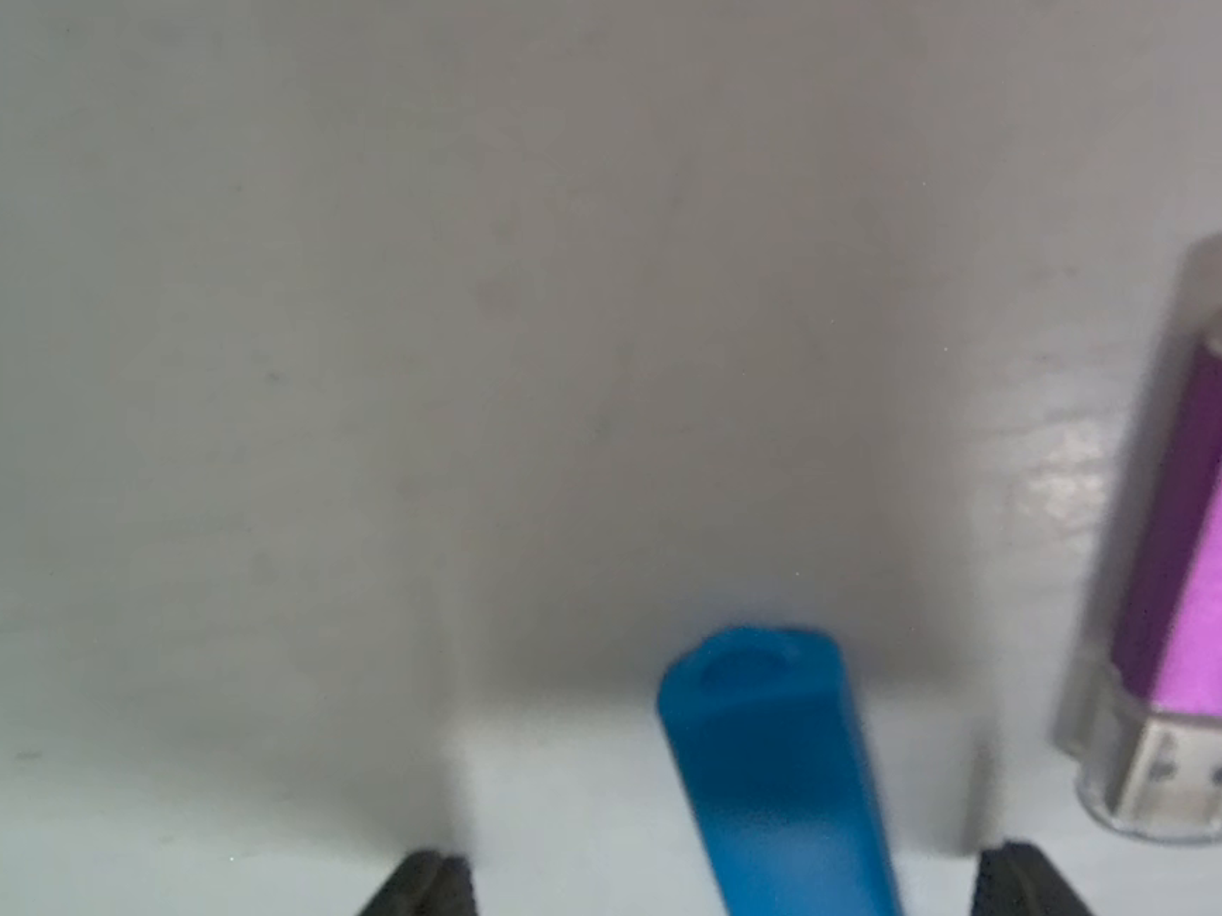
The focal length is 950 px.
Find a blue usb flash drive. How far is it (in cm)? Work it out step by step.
Location: (761, 722)
Opposite edges: (715, 875), (880, 821)
Span in the image = √((880 - 715)² + (875 - 821)²) = 174 px
Real span ≈ 1.7 cm
Depth = focal length × real span / span in the image = 950 × 1.7 / 174 = 9.3 cm
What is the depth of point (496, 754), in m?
0.095
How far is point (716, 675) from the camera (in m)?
0.087
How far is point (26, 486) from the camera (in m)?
0.082
